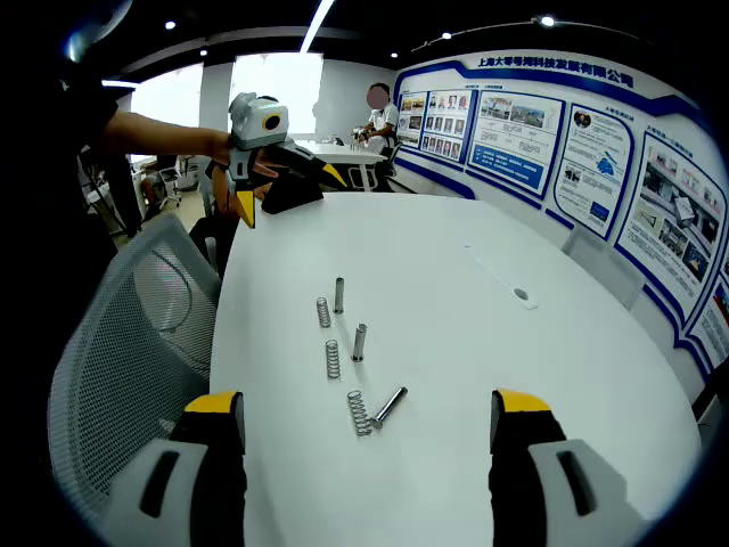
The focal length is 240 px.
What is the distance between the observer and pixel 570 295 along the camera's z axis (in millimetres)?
499

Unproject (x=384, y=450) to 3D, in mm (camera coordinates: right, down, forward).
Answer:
(16, 172, 202)

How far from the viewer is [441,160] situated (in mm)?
3051

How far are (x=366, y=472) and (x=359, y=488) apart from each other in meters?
0.019

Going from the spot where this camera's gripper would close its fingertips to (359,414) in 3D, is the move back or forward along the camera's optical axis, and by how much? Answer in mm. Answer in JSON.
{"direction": "forward", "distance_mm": 109}

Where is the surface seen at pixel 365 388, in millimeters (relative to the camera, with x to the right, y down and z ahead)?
(-4, 125, 264)

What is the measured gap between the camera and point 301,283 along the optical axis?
409 millimetres

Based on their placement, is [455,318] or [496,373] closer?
[496,373]

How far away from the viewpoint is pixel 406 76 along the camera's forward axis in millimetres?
3248

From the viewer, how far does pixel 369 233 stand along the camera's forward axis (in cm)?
60.7

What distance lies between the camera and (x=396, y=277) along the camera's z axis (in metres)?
0.458

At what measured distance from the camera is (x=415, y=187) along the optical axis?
3.808 m

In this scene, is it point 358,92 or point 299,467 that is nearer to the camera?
point 299,467

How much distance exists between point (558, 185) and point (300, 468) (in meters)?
2.458

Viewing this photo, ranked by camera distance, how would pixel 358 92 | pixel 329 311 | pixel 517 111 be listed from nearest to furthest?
pixel 329 311 < pixel 517 111 < pixel 358 92

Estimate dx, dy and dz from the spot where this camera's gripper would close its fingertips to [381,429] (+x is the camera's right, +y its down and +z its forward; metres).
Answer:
(0.009, 0.095, 0.097)

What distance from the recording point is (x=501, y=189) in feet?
7.224

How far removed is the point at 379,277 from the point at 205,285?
324 mm

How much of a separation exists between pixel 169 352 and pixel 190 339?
5.5 centimetres

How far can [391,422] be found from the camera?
23.0 cm

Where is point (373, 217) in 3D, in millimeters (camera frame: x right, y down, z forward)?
(13, -196, 708)

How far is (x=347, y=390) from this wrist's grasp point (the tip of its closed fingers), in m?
0.150

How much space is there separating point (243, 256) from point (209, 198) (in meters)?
0.809

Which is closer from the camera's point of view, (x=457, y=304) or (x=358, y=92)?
(x=457, y=304)

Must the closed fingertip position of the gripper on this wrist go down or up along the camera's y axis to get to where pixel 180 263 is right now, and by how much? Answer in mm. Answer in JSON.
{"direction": "up", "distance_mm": 91}

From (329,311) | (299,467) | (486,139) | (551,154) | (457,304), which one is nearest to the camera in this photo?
(299,467)

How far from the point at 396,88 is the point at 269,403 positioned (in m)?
5.273
